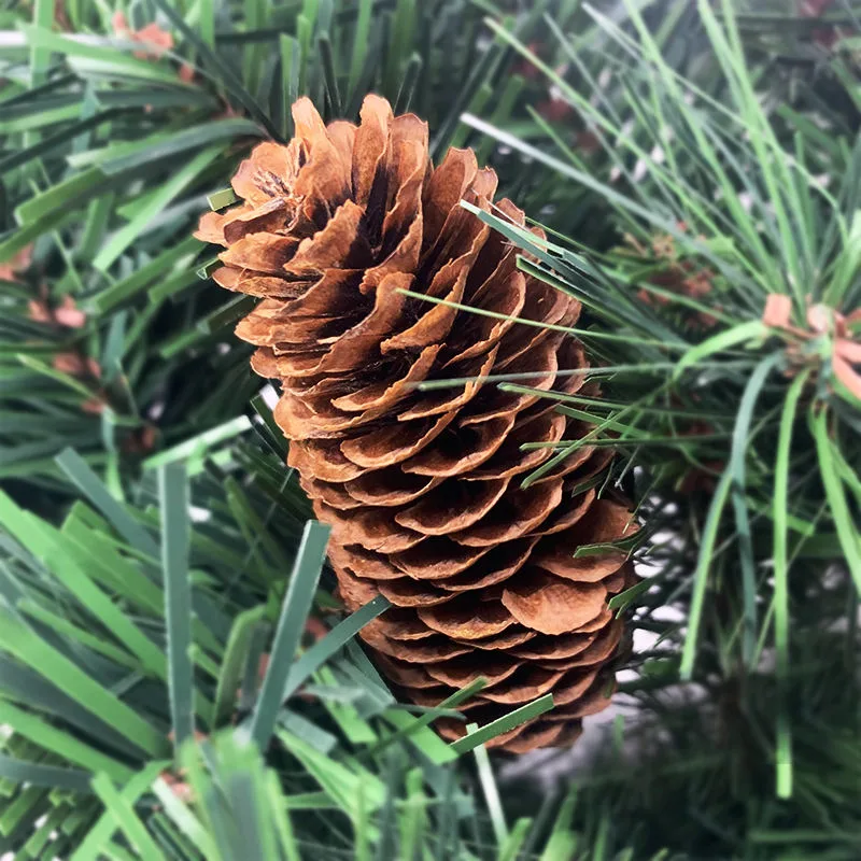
How far from the camera would you say the pine cone near [434, 440] is? I need it in cm.
Answer:
16.2 cm
Please compute the straight-line distance between the pine cone near [434, 440] and the spot at pixel [338, 222]. I need it in cm.
Answer:
3.1 cm
Does the gap between the lens and the spot at pixel [338, 222] exceed 27 cm? Write 1 for yes and 0 for no.
Answer:
0
does the spot at pixel [258, 172] exceed 30 cm in distance from the camera
Write 1 for yes and 0 for no.
Answer:
0
How long would a straight line from the spot at pixel [404, 540] to the spot at pixel [346, 710] be? I need it in cm.
Answer:
2.4 cm
